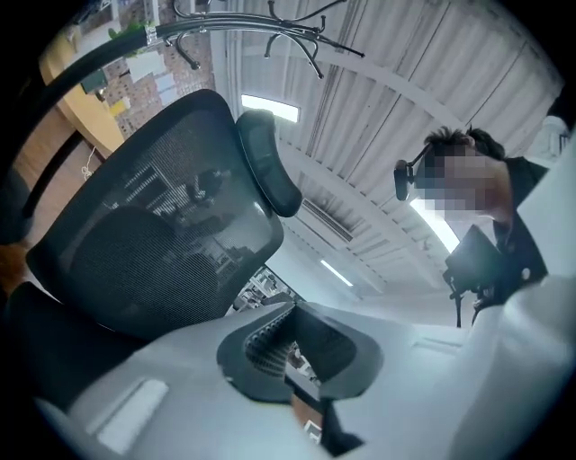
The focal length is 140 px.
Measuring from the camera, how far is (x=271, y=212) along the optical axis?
46.6 centimetres

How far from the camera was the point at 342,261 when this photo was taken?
136.92 inches

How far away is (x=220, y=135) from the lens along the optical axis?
254 millimetres

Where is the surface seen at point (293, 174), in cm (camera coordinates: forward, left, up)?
(287.3, -5.2, 128.8)

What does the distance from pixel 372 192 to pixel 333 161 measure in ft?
2.719

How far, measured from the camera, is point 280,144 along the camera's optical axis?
2.429 meters

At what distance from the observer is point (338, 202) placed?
2.588 m

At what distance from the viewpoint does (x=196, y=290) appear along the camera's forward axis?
27.2 centimetres

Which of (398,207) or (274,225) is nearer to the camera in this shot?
(274,225)

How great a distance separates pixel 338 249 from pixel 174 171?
3.277 m

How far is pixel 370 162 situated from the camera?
1669mm

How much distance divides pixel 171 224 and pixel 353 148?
7.330 ft

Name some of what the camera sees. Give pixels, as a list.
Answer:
- person (524, 238)
- coat rack (261, 18)
- mesh backrest (162, 225)

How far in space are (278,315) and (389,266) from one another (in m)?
3.538

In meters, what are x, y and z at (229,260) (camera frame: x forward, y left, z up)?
(0.350, 0.172, -0.076)

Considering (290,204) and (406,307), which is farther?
(406,307)

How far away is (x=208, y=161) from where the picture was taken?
0.826 feet

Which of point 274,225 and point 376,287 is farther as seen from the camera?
point 376,287
